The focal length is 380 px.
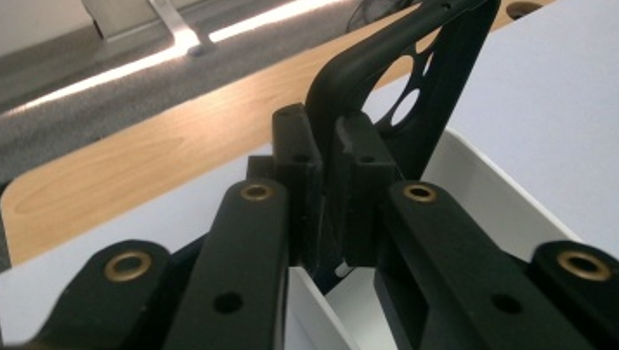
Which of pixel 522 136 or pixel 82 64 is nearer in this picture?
pixel 522 136

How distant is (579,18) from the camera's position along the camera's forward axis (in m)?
0.389

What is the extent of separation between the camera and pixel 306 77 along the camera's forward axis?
0.367 metres

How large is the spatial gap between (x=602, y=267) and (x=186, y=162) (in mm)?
286

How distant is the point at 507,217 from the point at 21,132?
1427mm

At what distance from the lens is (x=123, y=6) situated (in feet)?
5.119

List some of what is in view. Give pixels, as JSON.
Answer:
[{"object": "case", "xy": [434, 73]}]

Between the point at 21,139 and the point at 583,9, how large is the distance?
4.635 ft

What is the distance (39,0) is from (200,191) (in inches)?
57.25

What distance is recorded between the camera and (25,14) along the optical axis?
1257mm

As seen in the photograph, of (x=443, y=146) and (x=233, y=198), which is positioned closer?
(x=233, y=198)

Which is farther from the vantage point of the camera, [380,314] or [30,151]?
[30,151]

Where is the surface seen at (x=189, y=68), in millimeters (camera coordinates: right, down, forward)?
(-438, -390, 1349)

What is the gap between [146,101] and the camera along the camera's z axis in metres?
1.251

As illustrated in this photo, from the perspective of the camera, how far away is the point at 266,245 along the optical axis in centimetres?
6.5

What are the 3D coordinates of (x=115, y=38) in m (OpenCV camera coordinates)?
(-0.771, -0.541, 1.443)

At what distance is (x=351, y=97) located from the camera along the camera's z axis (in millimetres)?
108

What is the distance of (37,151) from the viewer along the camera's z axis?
1119 millimetres
